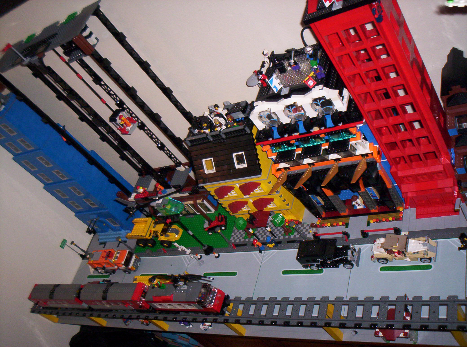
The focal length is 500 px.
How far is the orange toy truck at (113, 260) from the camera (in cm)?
160.7
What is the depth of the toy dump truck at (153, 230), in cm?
159.8
